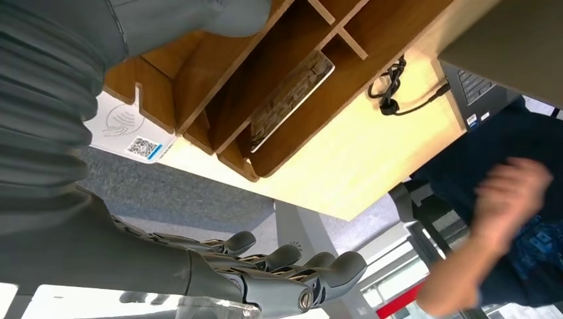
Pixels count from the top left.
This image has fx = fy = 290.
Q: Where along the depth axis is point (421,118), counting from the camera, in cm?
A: 45.6 cm
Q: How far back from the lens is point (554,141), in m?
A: 0.588 m
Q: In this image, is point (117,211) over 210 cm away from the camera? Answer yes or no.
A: No
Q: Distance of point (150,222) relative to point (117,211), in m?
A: 0.212 m
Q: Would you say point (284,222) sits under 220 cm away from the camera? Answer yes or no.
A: Yes
